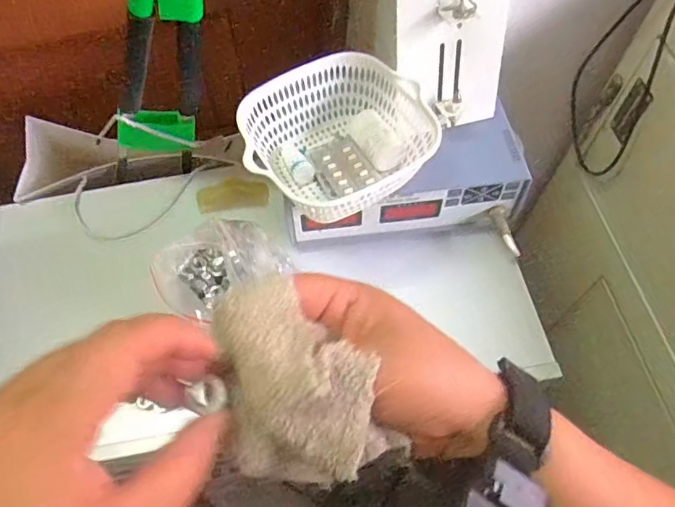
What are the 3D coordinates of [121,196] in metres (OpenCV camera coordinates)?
(-0.281, -0.074, 0.681)

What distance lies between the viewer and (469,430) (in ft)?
0.797

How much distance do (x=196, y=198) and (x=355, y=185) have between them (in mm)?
235

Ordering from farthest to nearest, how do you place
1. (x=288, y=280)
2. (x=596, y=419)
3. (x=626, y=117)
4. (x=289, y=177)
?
(x=596, y=419) > (x=626, y=117) > (x=289, y=177) > (x=288, y=280)

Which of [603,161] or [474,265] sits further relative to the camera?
[603,161]

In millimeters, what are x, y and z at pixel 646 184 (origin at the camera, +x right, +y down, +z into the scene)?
(420, -94, 762)

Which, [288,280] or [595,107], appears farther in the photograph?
[595,107]

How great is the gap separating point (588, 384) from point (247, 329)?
0.843 m

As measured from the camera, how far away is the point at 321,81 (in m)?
0.567

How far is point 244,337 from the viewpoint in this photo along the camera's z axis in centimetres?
21.4

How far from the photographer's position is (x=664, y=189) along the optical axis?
73.1 cm

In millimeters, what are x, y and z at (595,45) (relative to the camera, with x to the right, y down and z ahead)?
(351, -285, 760)

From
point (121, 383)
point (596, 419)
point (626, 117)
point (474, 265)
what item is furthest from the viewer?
point (596, 419)

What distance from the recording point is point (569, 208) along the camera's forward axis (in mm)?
927

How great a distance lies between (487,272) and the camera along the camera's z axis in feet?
2.122

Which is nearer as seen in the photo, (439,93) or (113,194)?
(439,93)

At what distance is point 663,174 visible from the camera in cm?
72.7

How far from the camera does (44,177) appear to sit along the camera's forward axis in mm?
694

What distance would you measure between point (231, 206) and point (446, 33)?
1.046ft

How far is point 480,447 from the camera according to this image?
0.796ft

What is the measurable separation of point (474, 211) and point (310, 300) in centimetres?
40.3

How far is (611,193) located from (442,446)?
705 mm

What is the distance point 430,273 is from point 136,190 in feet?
1.279
